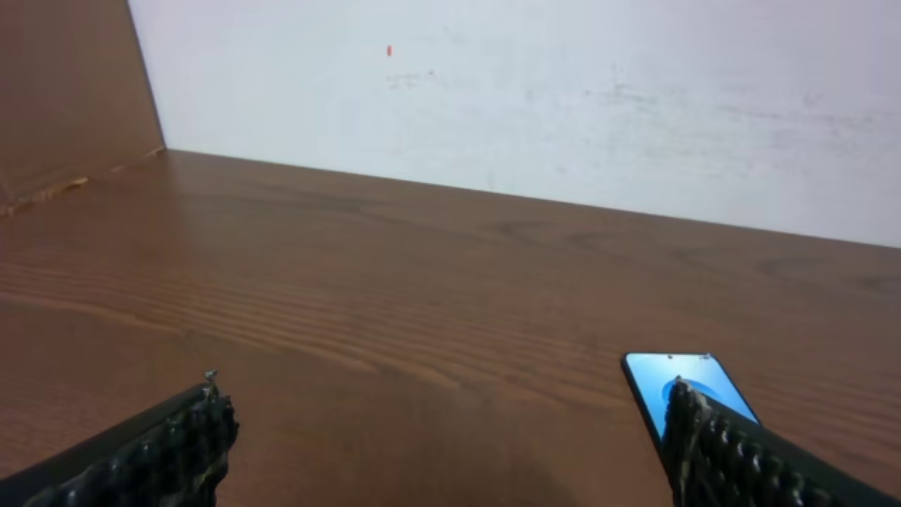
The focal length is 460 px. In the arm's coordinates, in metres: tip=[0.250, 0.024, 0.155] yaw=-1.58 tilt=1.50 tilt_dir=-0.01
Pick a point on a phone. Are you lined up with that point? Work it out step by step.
Phone: at (652, 368)
Where the gripper would land if it went straight down: below the picture
Gap right in the picture ≈ 0.157 m
Gap up in the picture ≈ 0.185 m
Picture right, in the arm's axes = (cos(yaw), sin(yaw)) = (cos(-1.58), sin(-1.58)) = (-0.009, -1.000)
Picture up, in the arm's axes = (-sin(yaw), cos(yaw)) = (1.000, -0.009)
Move = gap right * picture right + gap up * picture up = 0.157 * (-0.009, -1.000) + 0.185 * (1.000, -0.009) = (0.184, -0.159) m
Target = tip + move = (0.250, 0.024) + (0.184, -0.159) = (0.434, -0.135) m
Distance to move = sqrt(0.184^2 + (-0.159)^2) = 0.243 m
Lined up (within 0.02 m)? 0.243 >= 0.02, so no
